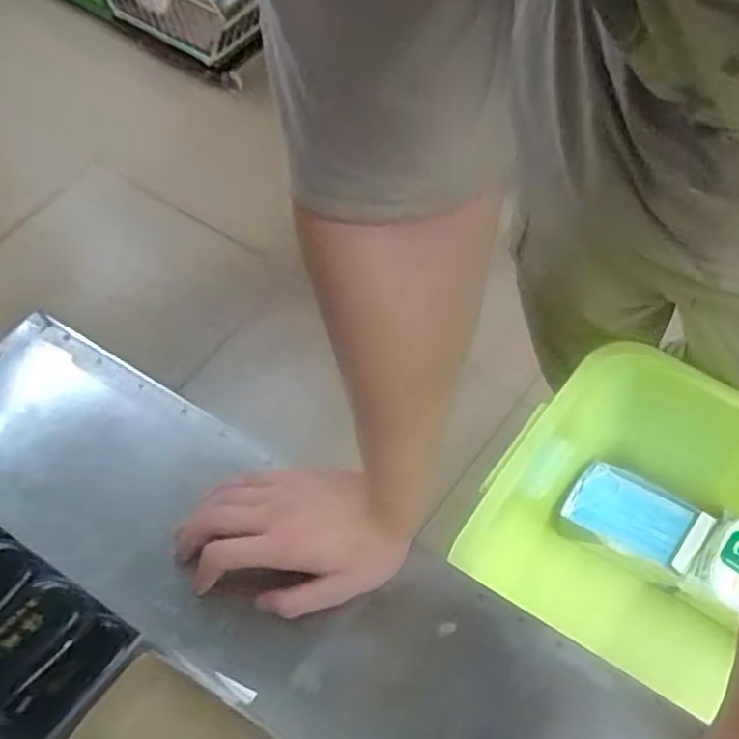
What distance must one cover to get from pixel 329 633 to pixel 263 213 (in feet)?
6.691

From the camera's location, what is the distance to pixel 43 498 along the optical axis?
0.582 m

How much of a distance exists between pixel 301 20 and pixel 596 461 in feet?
2.380

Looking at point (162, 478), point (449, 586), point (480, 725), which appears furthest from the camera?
point (162, 478)

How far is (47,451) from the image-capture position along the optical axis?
0.610 metres

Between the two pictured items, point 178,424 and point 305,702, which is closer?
point 305,702

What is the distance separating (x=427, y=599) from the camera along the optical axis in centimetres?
49.9

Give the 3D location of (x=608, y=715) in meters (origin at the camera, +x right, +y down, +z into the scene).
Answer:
(0.166, 0.243, 0.433)

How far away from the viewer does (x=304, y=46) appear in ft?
0.981

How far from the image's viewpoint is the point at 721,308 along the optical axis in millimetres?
642

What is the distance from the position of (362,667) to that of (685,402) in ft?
2.231

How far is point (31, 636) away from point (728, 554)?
71.7cm

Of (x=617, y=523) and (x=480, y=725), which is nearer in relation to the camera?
(x=480, y=725)

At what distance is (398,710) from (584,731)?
132 millimetres

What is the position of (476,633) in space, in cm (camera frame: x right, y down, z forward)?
(7.8, 19.2, 47.6)

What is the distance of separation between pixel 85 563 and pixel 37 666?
117 millimetres

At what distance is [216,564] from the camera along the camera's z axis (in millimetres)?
510

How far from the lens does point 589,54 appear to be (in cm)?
55.4

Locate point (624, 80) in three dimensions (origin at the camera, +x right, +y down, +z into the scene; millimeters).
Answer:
(187, -201, 522)

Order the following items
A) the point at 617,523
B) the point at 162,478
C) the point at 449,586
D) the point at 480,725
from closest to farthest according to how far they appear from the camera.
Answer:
the point at 480,725 < the point at 449,586 < the point at 162,478 < the point at 617,523

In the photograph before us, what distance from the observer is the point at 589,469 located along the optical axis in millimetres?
894

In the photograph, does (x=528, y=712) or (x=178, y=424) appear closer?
(x=528, y=712)

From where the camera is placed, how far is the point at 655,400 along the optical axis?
943mm
